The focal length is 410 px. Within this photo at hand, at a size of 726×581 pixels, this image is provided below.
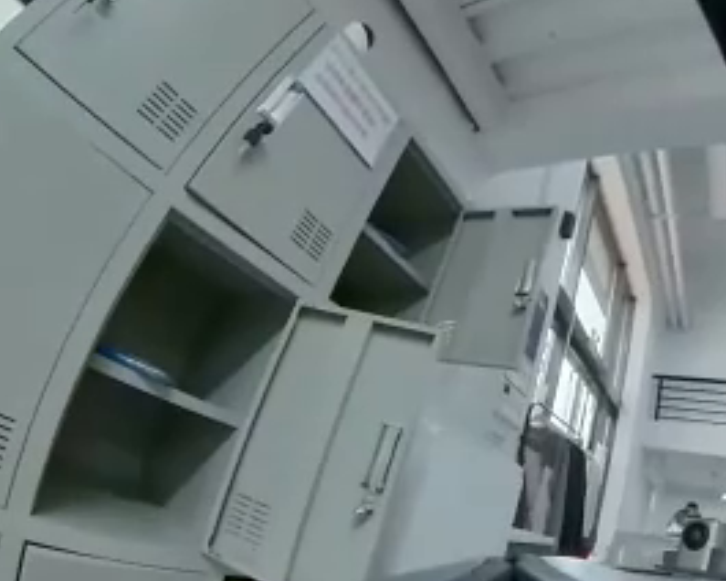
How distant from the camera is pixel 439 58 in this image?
1669 mm

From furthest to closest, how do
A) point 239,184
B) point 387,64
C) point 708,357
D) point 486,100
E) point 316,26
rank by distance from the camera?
point 708,357 > point 486,100 > point 387,64 > point 316,26 > point 239,184

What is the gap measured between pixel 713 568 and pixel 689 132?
1.704 meters

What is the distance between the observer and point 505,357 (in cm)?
75.8

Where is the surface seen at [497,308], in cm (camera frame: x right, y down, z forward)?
(27.3, 3.2, 83.2)

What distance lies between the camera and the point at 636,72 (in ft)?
4.635

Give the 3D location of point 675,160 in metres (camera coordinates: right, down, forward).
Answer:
(2.892, -1.435, 3.267)

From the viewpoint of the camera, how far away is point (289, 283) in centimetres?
71.1

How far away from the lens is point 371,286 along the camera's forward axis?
109.3cm

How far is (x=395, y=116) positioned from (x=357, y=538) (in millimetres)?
792

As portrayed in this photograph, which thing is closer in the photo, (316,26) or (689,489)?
(316,26)

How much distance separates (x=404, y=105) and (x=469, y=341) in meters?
1.118

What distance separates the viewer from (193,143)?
620mm

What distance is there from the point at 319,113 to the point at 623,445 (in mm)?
4689

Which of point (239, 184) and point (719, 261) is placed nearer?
point (239, 184)

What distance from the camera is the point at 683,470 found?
147.21 inches

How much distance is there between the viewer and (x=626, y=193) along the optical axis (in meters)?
3.632

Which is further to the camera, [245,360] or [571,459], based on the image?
[571,459]

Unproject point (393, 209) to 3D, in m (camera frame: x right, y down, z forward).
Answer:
(0.076, -0.218, 1.144)

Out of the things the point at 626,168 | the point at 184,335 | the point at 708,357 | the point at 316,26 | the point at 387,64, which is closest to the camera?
the point at 316,26

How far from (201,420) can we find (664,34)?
1.926 metres

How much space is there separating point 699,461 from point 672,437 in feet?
1.597

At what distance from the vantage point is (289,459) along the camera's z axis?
58.6 cm
